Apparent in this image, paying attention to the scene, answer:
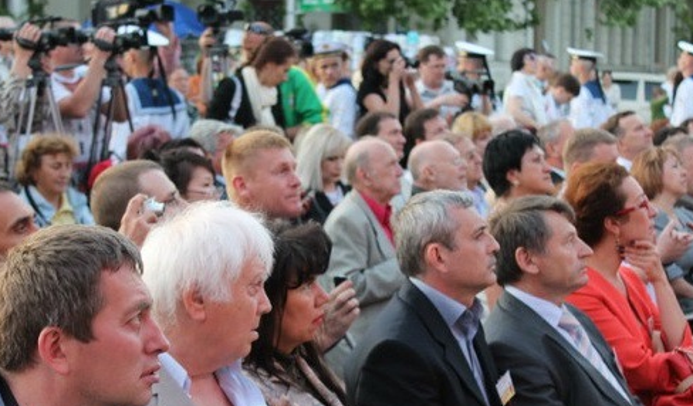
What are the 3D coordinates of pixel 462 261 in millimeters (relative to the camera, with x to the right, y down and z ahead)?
(393, 200, 5103)

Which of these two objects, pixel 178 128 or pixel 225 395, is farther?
pixel 178 128

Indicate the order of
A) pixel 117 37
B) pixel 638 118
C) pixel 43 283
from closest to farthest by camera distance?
pixel 43 283
pixel 117 37
pixel 638 118

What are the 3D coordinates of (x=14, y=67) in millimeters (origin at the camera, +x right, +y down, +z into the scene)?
(-1936, -792, 8747)

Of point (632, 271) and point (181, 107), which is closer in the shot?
point (632, 271)

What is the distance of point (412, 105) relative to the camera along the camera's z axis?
12.1m

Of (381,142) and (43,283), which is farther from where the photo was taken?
(381,142)

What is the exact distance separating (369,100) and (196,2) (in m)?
17.1

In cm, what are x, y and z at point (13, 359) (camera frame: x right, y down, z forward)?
(-65, 31, 292)

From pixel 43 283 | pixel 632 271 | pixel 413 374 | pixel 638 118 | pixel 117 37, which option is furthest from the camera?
pixel 638 118

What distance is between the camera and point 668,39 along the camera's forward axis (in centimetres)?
5059

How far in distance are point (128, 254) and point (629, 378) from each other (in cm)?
331

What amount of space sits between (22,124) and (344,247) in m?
2.57

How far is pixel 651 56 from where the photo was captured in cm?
5010

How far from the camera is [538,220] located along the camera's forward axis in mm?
5443

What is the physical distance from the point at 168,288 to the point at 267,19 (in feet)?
81.6

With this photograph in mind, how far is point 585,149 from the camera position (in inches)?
353

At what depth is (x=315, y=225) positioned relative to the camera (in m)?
4.65

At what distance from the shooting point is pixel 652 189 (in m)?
8.37

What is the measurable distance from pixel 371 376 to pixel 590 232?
5.84 feet

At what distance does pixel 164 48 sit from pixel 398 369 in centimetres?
726

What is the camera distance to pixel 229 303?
3874 millimetres

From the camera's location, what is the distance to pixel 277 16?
28.3m
